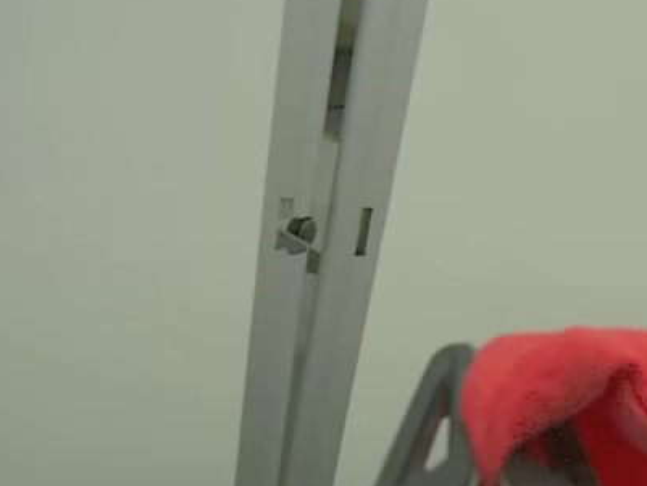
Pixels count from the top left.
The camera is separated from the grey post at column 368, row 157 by 515 mm.
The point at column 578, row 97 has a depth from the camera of 530 mm.
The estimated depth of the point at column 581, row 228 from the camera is 570 mm.
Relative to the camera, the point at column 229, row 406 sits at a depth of 555 mm.
